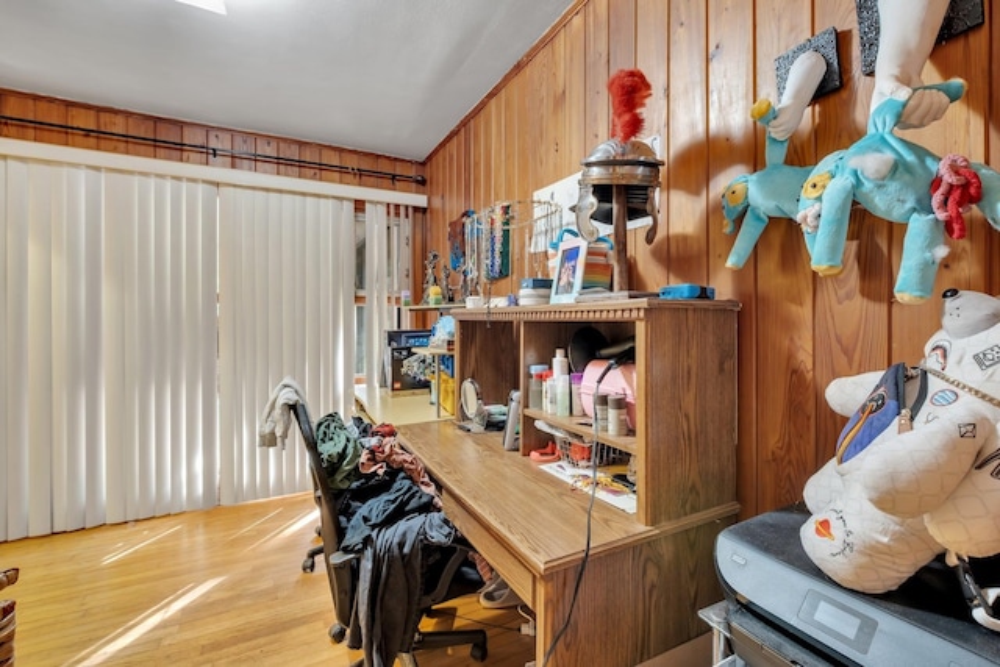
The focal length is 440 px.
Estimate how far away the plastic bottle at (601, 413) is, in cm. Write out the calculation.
Endpoints: (601, 393), (600, 433)
Actual span ≈ 10.1 cm
Span in pixels = √((601 − 600)² + (433 − 393)²) = 40 px
Distance = focal length × actual span ÷ span in pixels = 440 × 10.1 ÷ 40 = 111.1 cm
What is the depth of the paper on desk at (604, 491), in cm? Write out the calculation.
Endpoints: (540, 465), (636, 509)
Actual span ≈ 28.3 cm
Span in pixels = √((636 − 540)² + (509 − 465)²) = 106 px
Distance = focal length × actual span ÷ span in pixels = 440 × 28.3 ÷ 106 = 117.5 cm
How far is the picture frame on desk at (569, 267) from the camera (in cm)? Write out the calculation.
Endpoints: (574, 237), (564, 303)
Actual span ≈ 19.9 cm
Span in pixels = √((574 − 564)² + (303 − 237)²) = 67 px
Distance = focal length × actual span ÷ span in pixels = 440 × 19.9 ÷ 67 = 130.7 cm
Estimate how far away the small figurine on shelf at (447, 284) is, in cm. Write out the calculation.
Endpoints: (445, 264), (449, 303)
Actual span ≈ 25.3 cm
Span in pixels = √((449 − 445)² + (303 − 264)²) = 39 px
Distance = focal length × actual span ÷ span in pixels = 440 × 25.3 ÷ 39 = 285.4 cm
